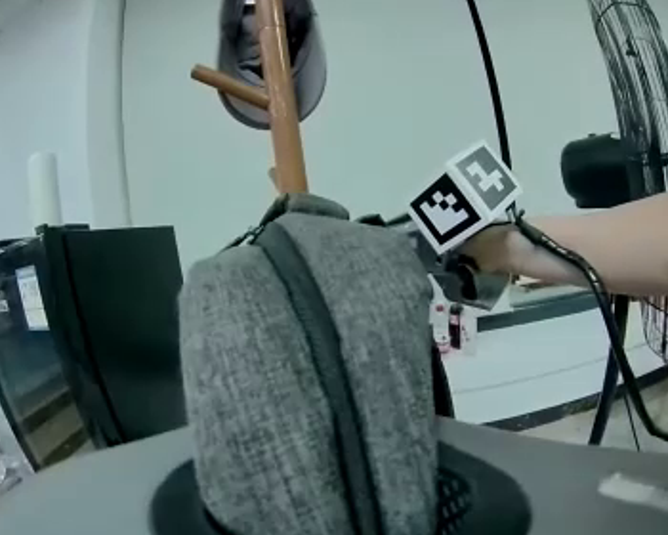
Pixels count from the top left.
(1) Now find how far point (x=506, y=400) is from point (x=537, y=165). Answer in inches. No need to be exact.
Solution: 40 inches
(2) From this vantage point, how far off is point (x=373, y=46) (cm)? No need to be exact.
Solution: 105 centimeters
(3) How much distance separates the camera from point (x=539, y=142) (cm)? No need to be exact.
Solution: 105 centimeters
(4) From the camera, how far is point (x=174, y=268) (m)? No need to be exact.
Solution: 0.71 meters
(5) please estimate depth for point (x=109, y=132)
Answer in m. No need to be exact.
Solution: 1.09 meters
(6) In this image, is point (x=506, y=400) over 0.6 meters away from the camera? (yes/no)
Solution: yes
